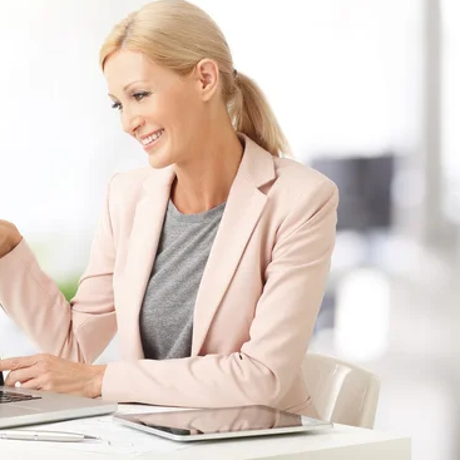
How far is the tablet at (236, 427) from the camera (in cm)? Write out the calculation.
Endpoints: (114, 416), (331, 425)
Real size ≈ 31.6 cm
Size in the image = √((331 − 114)² + (425 − 416)²) = 217 px
Focal length ≈ 1810 px
Distance from the camera = focal length × real size / size in the image = 1810 × 31.6 / 217 = 263.6 cm
